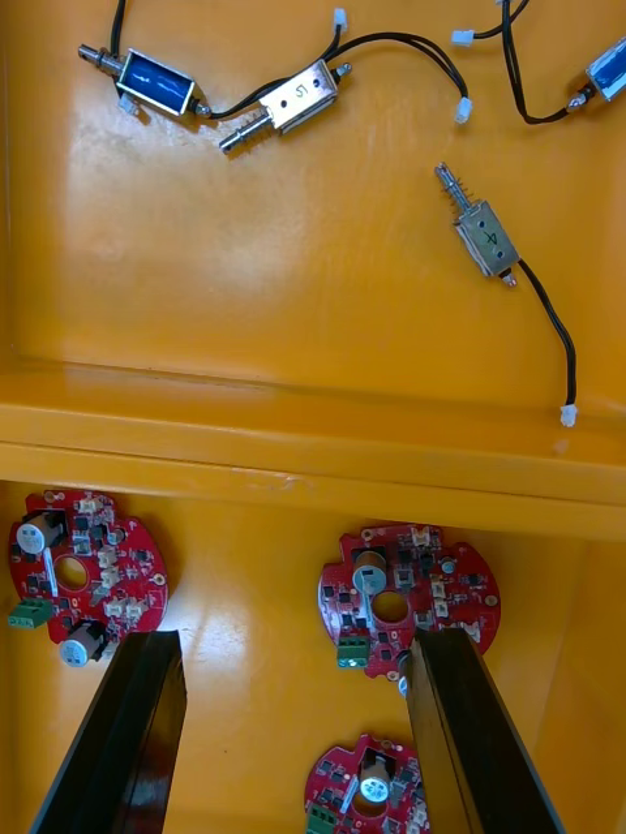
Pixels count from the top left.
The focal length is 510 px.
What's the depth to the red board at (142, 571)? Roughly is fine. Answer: 0.26 meters
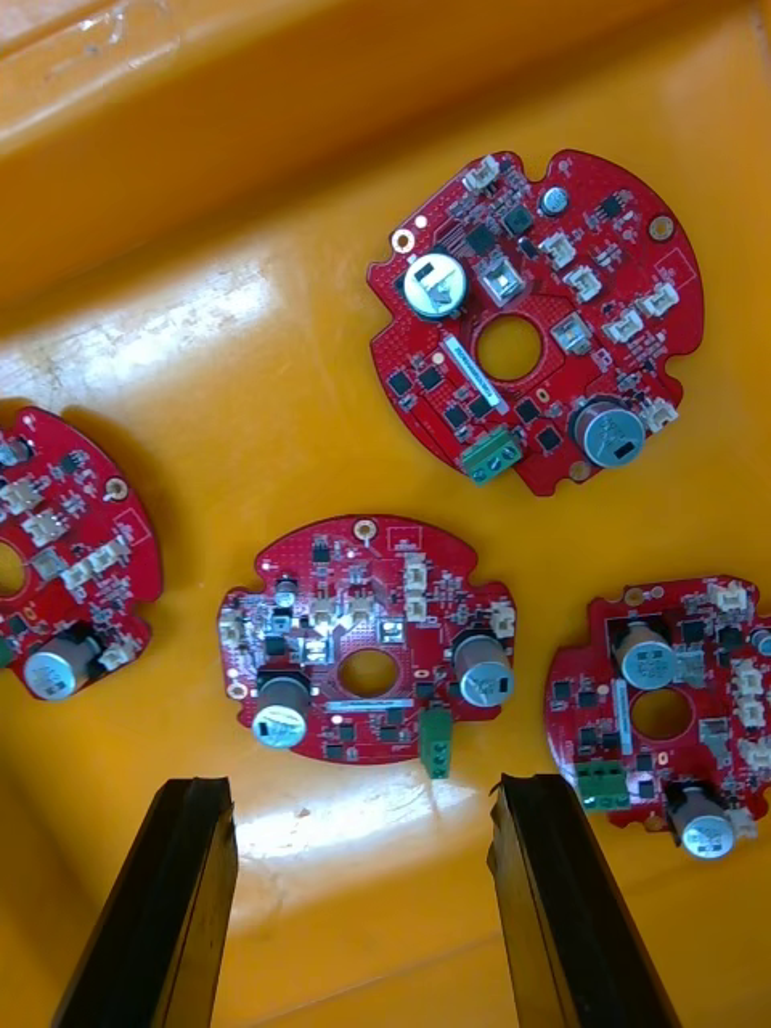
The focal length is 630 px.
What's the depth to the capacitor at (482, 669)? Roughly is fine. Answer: 0.18 meters
